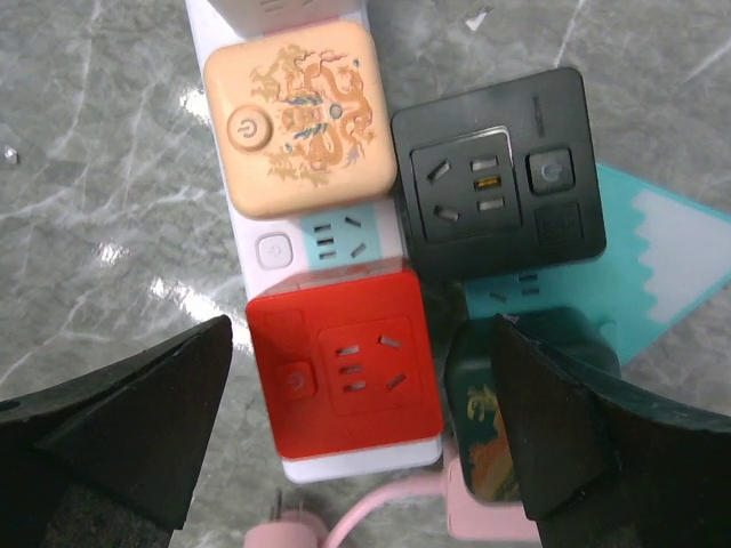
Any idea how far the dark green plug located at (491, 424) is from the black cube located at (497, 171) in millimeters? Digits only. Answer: 84
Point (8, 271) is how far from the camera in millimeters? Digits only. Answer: 246
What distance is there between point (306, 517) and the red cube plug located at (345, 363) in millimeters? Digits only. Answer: 149
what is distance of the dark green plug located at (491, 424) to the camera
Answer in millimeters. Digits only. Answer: 152
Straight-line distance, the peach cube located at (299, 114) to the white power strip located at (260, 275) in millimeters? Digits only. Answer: 89
